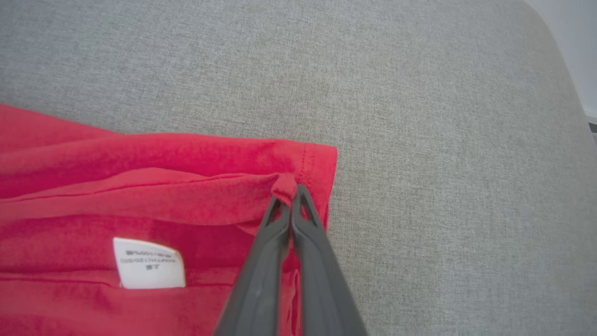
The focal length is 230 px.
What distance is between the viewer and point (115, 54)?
141 millimetres

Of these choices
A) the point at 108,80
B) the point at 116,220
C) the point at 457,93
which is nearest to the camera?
the point at 116,220

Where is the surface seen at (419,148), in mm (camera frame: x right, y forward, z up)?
(82, 153, 25)

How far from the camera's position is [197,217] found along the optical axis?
0.11m

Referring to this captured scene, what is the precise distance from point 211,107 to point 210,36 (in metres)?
0.06

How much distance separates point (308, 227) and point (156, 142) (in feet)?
0.31

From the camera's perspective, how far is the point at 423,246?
137 mm

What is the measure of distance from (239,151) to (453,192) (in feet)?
0.46

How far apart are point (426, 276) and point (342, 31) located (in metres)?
0.18

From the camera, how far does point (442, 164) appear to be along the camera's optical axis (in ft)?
0.50

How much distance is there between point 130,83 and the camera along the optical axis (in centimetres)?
13.7

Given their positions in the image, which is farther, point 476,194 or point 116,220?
point 476,194

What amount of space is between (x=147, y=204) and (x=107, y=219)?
2.3 centimetres

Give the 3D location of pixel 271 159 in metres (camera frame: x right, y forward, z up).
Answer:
(-0.015, 0.122, 0.014)

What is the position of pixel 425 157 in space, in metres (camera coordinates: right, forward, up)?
(0.086, 0.152, 0.019)

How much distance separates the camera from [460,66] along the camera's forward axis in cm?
18.3

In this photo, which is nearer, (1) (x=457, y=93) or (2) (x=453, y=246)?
(2) (x=453, y=246)

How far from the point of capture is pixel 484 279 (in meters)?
0.14

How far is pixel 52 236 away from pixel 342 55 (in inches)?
8.03

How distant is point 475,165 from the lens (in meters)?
0.16

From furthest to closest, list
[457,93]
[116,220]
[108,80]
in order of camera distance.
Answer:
[457,93]
[108,80]
[116,220]

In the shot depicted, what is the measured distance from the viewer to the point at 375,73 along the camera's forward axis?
6.47 inches
